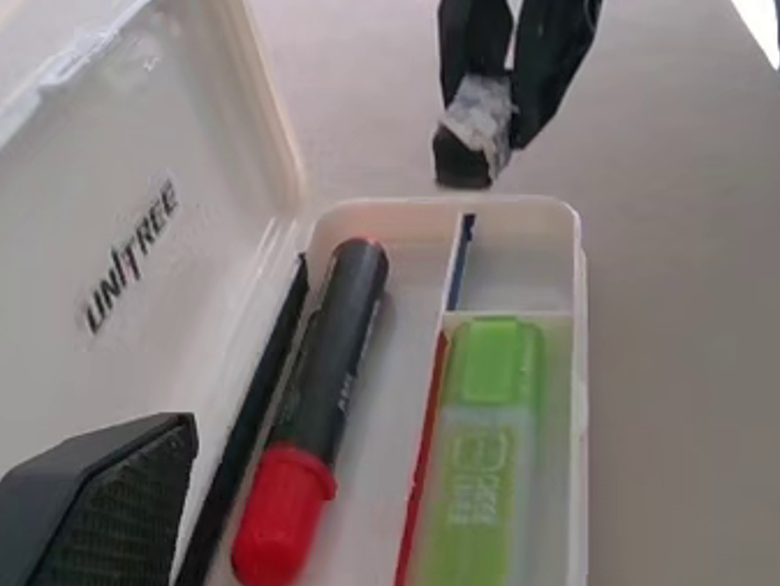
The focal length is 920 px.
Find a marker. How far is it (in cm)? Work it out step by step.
Pixel: (292, 492)
Opposite edges: (280, 405), (344, 426)
Size in the image = sqrt((344 - 280)**2 + (426 - 405)**2) = 67 px
Real size ~ 1.7 cm
Distance from the camera = focal length * real size / size in the image = 920 * 1.7 / 67 = 23.3 cm
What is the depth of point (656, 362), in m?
0.24
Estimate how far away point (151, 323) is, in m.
0.22
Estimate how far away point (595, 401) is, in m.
0.24
